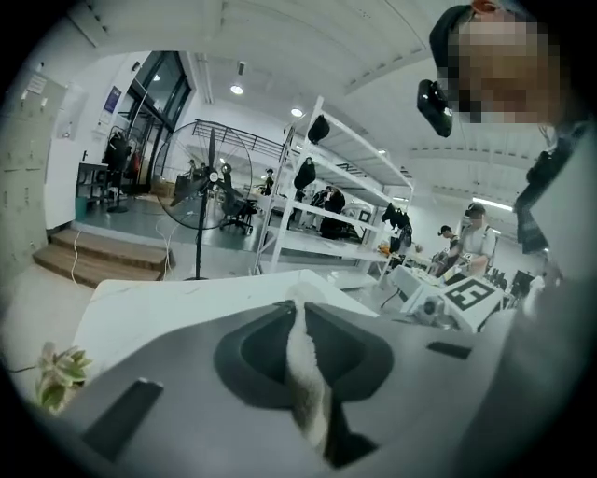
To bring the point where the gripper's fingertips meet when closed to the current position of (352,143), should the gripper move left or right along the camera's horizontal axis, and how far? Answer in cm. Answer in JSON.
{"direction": "right", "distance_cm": 58.9}

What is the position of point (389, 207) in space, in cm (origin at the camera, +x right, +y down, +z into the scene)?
(120.1, -37.0, 164.0)

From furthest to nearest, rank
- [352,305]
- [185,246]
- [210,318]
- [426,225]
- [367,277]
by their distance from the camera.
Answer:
[426,225] > [367,277] > [185,246] > [352,305] > [210,318]

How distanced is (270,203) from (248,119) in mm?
6598

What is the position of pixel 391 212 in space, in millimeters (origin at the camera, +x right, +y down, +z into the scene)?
(1232, -310, 1646)

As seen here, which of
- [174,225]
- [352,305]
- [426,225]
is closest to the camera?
[352,305]

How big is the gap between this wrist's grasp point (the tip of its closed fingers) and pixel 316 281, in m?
0.446

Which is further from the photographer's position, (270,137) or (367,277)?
(270,137)

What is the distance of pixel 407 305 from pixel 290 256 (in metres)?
1.557

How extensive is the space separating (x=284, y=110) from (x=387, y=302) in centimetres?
769.6

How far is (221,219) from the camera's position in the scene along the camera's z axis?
1068 mm

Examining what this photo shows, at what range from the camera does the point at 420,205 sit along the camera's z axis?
4.345m

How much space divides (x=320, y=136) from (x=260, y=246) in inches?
52.13

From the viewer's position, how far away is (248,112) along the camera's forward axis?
5.127 metres

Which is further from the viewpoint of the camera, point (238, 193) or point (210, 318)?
point (238, 193)

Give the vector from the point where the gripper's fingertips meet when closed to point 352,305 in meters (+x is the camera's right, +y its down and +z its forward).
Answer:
(0.171, 0.178, 0.311)

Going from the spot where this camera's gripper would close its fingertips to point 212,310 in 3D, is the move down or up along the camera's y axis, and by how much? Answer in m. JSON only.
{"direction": "down", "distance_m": 0.109}

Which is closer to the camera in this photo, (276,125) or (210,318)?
(210,318)

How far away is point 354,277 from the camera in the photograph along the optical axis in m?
2.172

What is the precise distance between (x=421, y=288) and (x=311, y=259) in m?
1.523

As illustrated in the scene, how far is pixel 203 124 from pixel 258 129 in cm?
671.9

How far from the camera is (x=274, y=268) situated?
1.232m

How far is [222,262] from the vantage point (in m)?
1.594

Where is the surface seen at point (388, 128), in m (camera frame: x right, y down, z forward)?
(1.625, -1.930, 1.896)

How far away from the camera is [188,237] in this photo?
1530 millimetres

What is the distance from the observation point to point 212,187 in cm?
92.1

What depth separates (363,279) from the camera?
2188 mm
